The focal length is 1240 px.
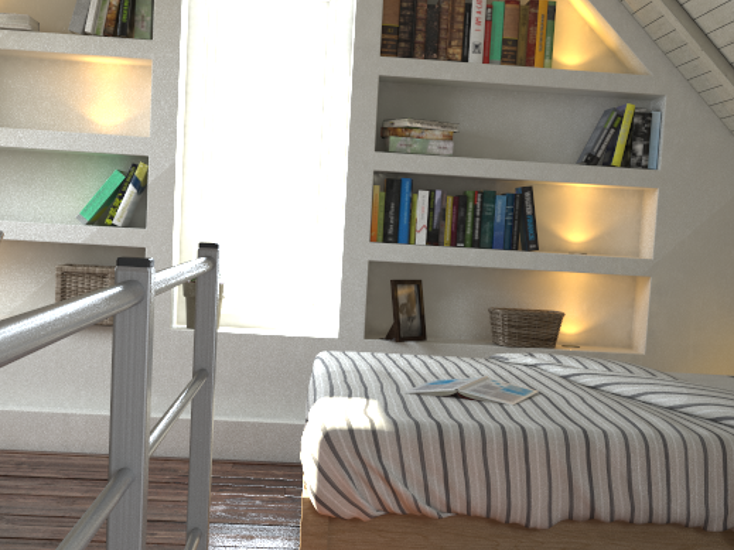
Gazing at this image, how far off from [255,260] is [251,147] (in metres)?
0.43

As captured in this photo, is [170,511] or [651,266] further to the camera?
[651,266]

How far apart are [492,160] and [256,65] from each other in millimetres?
999

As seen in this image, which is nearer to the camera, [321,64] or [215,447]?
[215,447]

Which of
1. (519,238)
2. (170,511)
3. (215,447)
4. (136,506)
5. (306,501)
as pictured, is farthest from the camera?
(519,238)

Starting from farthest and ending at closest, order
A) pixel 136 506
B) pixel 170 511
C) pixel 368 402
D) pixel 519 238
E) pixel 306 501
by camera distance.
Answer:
pixel 519 238 > pixel 170 511 > pixel 368 402 > pixel 306 501 > pixel 136 506

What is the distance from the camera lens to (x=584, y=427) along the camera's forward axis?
271cm

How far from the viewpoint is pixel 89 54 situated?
14.5 ft

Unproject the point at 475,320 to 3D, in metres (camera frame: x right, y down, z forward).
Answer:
(0.42, 0.17, 4.72)

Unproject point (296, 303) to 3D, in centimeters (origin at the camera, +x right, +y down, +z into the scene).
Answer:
(-27, 11, 480)

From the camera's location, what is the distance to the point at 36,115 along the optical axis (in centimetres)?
462

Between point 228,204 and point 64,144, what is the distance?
0.68 meters

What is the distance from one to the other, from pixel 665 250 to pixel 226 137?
170cm

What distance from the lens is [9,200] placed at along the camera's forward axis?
464 cm

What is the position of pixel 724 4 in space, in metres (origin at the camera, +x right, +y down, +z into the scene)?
(1.06, -0.79, 3.71)

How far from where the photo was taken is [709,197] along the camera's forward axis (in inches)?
178

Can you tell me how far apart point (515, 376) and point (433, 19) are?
160cm

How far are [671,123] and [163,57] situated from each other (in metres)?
1.82

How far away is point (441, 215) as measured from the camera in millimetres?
4538

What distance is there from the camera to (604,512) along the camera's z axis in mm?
2663

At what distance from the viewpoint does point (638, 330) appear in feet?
15.3

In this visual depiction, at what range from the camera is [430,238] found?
14.9 feet

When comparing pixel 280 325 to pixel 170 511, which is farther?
pixel 280 325
